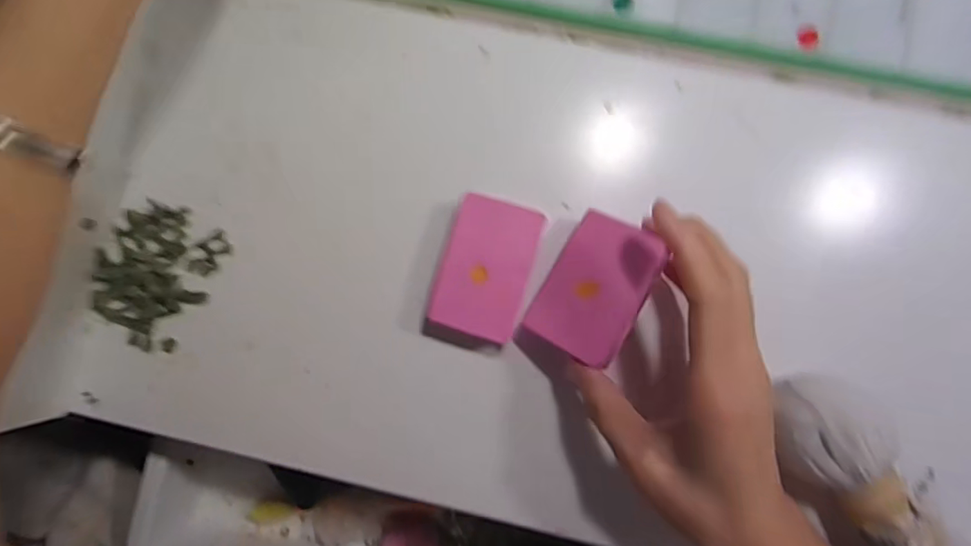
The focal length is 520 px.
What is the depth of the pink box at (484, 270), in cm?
26.6
